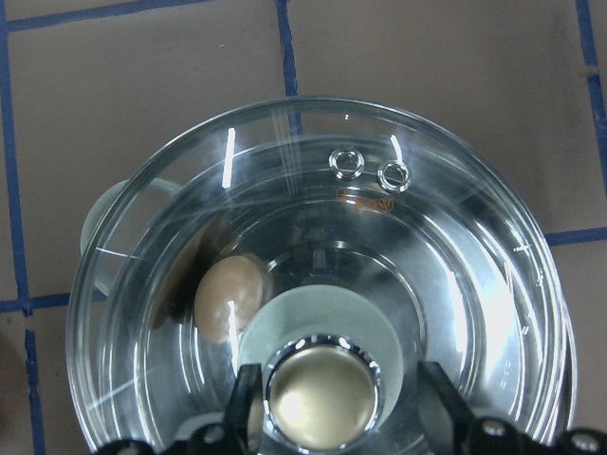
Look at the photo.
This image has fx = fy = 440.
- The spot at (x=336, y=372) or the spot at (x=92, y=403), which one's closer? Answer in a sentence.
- That would be the spot at (x=336, y=372).
